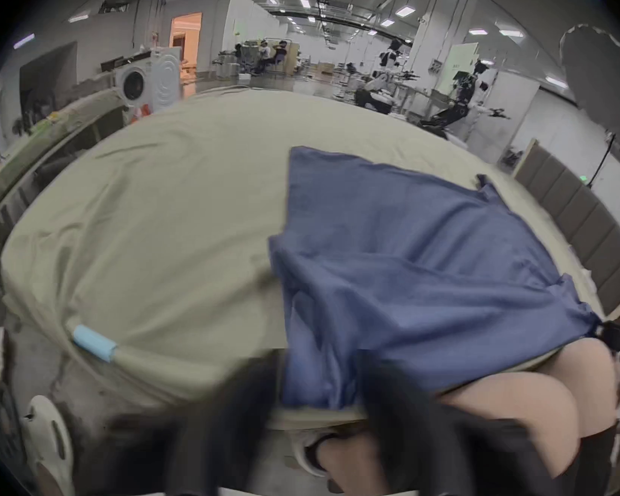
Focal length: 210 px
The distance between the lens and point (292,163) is 31.5 cm.
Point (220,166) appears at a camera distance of 28.2 cm.
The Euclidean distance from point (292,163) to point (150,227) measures 21.9 cm.
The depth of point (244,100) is 64.6 cm.
